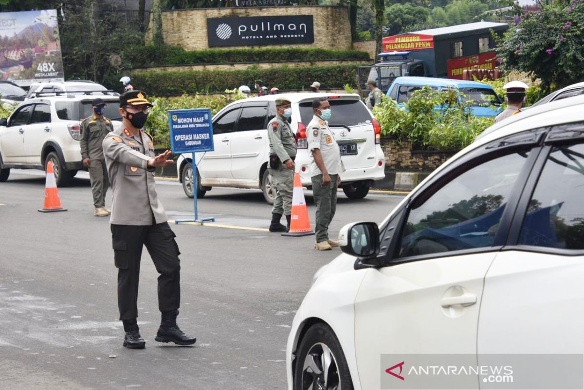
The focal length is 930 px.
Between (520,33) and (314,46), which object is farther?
(314,46)

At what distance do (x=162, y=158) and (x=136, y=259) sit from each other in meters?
0.84

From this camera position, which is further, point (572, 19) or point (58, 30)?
point (58, 30)

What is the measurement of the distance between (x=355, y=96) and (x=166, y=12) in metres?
37.1

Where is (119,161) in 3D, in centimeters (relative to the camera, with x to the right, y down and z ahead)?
(-133, -26, 713)

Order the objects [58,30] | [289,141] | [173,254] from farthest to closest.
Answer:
[58,30]
[289,141]
[173,254]

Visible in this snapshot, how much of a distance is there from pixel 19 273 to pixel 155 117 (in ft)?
49.1

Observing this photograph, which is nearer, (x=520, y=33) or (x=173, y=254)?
(x=173, y=254)

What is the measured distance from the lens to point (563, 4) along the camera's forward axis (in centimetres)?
2128

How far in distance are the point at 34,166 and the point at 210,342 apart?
14420 mm

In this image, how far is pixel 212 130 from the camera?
15203 millimetres

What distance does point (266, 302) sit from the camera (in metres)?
8.50

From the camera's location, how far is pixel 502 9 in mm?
24938

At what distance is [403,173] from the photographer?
58.2 ft

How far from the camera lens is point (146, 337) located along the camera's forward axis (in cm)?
749

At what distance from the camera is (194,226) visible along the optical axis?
546 inches

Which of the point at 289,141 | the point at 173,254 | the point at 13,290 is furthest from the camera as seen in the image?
the point at 289,141

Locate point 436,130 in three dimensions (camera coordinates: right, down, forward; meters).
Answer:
(2.70, -1.20, 17.33)

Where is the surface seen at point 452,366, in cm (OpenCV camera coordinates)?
(59, 63, 338)

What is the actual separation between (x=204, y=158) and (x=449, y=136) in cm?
459

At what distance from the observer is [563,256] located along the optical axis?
302 centimetres

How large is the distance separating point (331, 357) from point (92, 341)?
350 cm

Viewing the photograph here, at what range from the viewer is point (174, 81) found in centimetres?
4747
